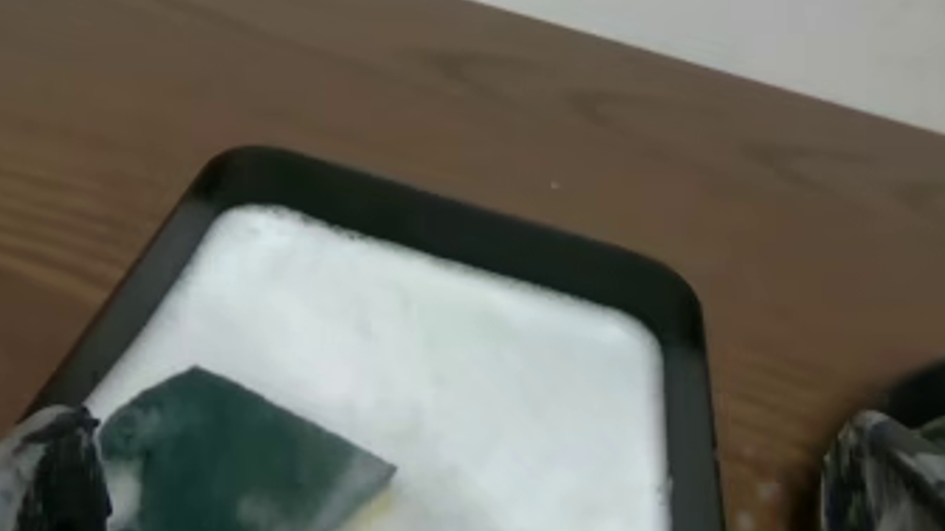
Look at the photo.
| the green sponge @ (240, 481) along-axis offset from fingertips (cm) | 11 |
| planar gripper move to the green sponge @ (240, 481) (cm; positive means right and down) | (-6, 12) |
